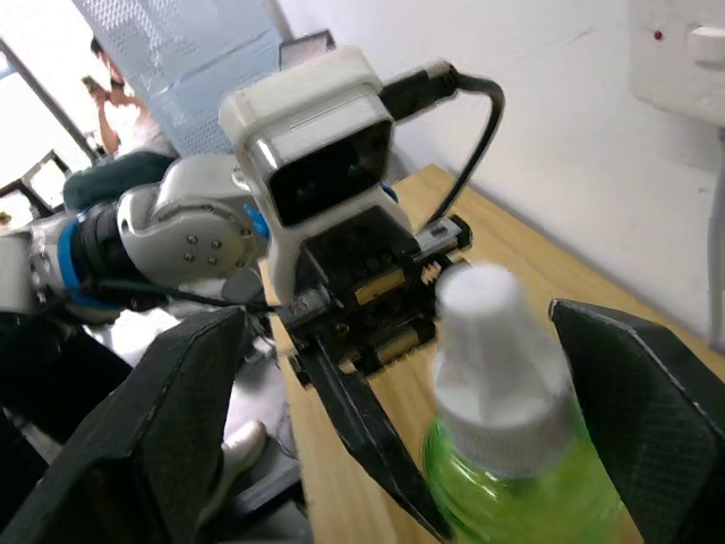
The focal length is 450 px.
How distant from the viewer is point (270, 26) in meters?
1.064

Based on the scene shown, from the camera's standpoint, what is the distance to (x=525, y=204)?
499mm

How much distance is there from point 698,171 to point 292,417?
0.348 metres

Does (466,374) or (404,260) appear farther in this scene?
(404,260)

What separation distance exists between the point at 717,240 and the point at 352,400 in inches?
10.34

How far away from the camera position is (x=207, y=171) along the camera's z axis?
0.237 m

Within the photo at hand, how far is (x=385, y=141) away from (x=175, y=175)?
144mm

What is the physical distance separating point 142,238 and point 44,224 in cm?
8.3

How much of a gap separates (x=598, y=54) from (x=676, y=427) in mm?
301

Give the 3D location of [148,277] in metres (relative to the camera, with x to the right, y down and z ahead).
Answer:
(-0.119, 0.002, 0.246)

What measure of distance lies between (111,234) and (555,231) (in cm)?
41.1

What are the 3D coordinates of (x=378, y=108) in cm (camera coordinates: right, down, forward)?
(0.5, -4.9, 13.2)

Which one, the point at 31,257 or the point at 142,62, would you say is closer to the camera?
the point at 31,257

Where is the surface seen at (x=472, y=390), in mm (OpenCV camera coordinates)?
(21, 22, 84)

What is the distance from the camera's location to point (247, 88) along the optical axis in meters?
0.130

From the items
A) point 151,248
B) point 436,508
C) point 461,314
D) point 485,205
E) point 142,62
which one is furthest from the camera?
point 142,62

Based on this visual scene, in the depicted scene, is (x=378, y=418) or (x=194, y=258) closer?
(x=378, y=418)

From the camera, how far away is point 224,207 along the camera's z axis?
228mm

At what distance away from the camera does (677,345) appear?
7.0cm

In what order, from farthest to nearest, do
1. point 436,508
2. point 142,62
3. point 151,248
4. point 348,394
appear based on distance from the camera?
point 142,62, point 151,248, point 348,394, point 436,508

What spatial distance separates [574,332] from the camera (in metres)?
0.087

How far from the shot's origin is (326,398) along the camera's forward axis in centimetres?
15.0

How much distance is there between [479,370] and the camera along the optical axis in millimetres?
82
